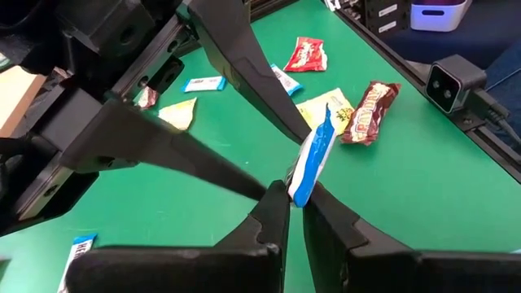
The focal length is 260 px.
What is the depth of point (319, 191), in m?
0.09
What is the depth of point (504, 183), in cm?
23.4
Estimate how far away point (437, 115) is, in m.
0.30
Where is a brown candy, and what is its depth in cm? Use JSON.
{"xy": [361, 133], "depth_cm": 29.4}
